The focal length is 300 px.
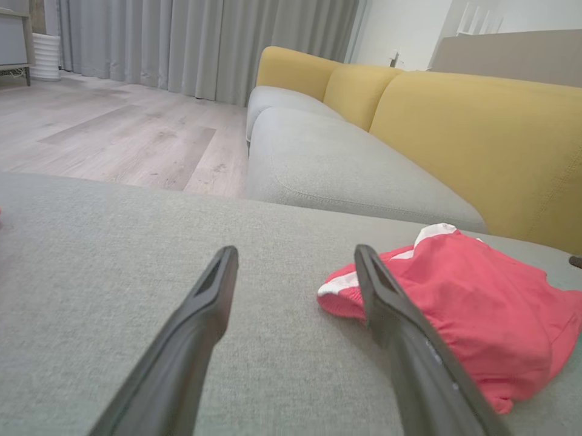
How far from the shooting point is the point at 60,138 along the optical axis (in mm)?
1452

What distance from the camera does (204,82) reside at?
3302mm

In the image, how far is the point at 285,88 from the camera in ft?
8.583

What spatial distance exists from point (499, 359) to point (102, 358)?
9.55 inches

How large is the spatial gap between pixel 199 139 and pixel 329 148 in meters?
1.314

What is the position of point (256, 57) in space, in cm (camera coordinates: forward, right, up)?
(325.7, -36.8, 173.2)

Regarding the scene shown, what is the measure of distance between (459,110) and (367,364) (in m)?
1.004

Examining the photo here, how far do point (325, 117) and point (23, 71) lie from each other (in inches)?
104.09

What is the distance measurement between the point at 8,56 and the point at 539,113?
9.729 feet

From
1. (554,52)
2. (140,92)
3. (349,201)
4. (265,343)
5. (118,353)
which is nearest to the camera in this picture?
(118,353)

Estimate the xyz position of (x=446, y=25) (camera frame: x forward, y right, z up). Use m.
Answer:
(1.605, 0.844, 1.050)

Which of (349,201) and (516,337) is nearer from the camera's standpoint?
(516,337)

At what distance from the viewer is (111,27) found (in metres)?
3.002

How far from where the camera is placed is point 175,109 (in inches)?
101.64

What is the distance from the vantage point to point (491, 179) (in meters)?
0.772

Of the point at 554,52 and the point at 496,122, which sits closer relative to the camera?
the point at 496,122

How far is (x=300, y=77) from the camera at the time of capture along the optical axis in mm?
2576

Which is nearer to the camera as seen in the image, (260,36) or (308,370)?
(308,370)

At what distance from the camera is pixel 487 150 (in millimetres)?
807

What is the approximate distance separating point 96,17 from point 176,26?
77.1 centimetres

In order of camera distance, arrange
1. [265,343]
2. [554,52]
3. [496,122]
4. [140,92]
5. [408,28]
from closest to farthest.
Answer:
1. [265,343]
2. [496,122]
3. [554,52]
4. [408,28]
5. [140,92]

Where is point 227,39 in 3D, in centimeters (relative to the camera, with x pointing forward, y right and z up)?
(315.8, -66.9, 187.9)

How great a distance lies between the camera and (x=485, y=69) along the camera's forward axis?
4.250 ft
